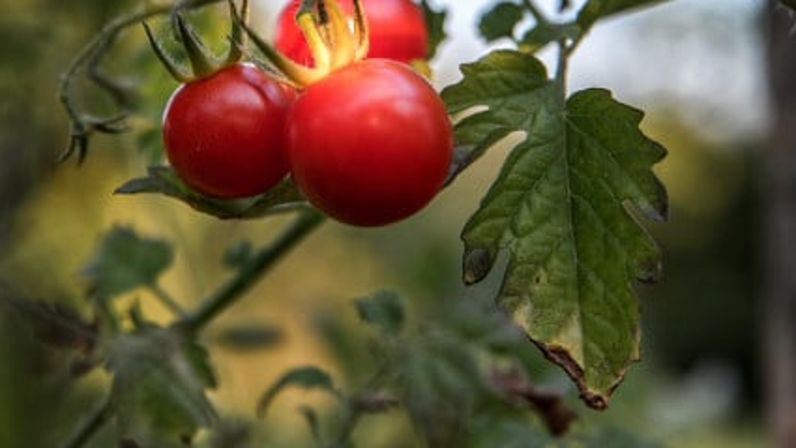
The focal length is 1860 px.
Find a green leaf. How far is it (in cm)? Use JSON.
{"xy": [562, 212], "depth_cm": 32.2}
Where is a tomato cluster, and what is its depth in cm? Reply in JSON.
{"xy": [321, 122], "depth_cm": 29.8}
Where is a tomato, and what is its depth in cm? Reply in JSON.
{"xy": [369, 143], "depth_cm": 29.4}
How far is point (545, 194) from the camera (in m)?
0.324
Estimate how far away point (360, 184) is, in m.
0.296
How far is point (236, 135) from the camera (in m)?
0.309
